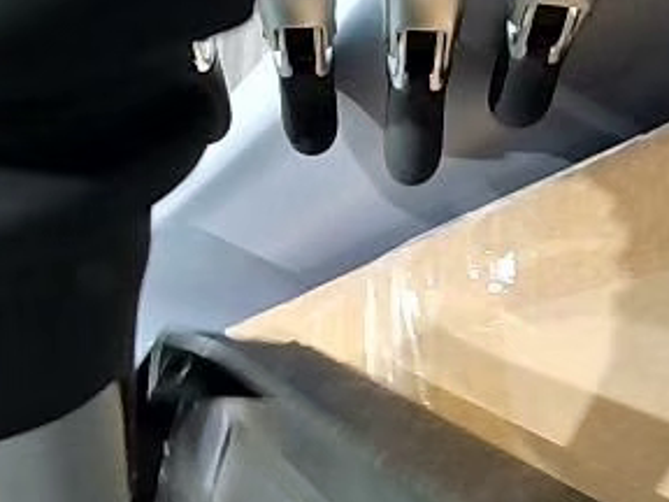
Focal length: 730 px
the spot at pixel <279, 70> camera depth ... 15 cm
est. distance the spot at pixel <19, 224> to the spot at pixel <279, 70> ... 10 cm
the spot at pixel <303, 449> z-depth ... 16 cm
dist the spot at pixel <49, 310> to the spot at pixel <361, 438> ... 11 cm
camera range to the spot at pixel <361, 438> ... 16 cm
